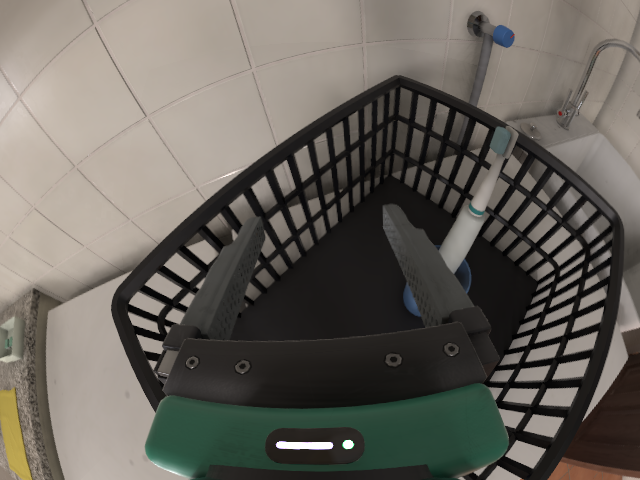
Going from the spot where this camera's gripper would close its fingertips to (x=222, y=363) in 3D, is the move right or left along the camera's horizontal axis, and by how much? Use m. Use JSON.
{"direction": "left", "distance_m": 0.027}

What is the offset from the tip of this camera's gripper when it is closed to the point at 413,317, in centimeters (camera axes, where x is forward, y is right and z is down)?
(12.8, 11.7, 11.1)

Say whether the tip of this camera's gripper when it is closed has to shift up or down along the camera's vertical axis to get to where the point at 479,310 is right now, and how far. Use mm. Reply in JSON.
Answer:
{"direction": "down", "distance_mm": 36}

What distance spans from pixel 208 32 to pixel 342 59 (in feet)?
0.583

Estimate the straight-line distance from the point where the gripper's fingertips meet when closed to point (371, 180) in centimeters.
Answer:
23.2

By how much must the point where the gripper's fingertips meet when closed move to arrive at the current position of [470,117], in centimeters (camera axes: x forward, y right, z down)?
(5.3, 16.5, -12.3)

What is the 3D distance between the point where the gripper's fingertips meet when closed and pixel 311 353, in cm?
11.7

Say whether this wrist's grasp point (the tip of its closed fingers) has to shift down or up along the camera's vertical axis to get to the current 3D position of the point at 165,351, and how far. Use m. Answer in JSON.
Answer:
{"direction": "down", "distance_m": 0.051}

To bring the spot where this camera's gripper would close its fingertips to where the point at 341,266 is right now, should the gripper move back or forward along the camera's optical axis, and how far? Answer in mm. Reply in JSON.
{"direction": "forward", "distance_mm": 175}

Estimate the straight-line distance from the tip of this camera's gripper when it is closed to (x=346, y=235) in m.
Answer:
0.201

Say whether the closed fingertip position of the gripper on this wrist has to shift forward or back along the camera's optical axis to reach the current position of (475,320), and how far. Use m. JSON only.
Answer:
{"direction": "back", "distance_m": 0.100}

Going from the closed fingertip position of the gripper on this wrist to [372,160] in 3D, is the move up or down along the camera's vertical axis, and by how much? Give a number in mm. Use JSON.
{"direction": "up", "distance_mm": 99}

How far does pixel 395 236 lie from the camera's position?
5.28 inches

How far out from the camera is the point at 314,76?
0.292m

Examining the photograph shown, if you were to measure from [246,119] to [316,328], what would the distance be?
0.980 ft

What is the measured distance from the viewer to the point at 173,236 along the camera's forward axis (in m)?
0.175

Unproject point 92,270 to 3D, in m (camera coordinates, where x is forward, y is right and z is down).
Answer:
(0.428, -0.547, 0.073)

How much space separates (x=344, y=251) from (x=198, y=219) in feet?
0.715

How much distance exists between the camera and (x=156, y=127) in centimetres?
26.9

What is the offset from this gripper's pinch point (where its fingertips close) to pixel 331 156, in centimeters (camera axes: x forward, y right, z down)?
(9.6, 1.1, -7.9)
